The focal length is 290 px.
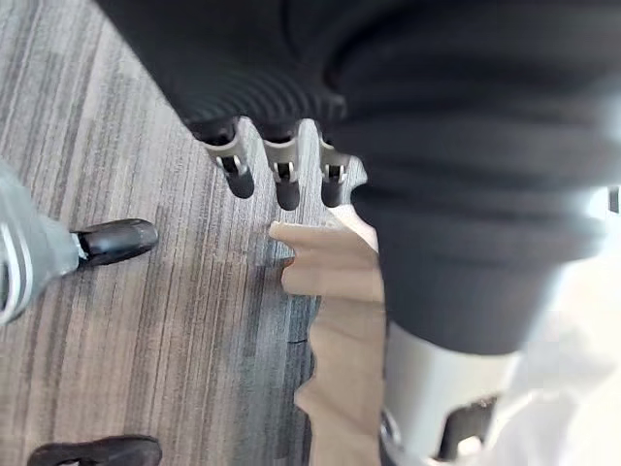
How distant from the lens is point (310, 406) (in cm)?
43.9

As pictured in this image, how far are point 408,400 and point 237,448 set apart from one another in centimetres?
65.3

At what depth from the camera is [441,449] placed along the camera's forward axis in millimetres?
64

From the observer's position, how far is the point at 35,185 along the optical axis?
45.0 centimetres

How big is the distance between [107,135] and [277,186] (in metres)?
0.492

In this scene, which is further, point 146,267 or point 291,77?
point 146,267

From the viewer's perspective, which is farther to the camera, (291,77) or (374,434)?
(374,434)

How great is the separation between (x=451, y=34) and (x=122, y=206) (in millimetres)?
586

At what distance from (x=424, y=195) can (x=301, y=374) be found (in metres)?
0.673

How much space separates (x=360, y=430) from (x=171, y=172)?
519 millimetres

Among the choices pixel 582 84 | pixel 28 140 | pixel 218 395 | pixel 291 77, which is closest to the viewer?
pixel 582 84

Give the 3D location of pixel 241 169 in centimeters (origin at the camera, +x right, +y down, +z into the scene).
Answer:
(-4.2, -4.0, 15.8)

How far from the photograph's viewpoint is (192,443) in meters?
0.536

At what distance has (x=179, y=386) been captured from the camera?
531 millimetres

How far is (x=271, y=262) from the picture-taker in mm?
632

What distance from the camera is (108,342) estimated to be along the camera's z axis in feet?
1.592

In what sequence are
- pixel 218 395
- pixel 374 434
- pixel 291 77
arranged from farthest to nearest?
pixel 218 395
pixel 374 434
pixel 291 77

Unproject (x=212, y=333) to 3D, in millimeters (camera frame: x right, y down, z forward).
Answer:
(-206, 174, 563)

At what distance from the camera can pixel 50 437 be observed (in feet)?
1.449

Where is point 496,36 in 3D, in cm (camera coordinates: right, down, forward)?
(2.3, -2.7, 3.9)

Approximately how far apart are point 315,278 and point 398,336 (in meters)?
0.408

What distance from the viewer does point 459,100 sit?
4.4cm
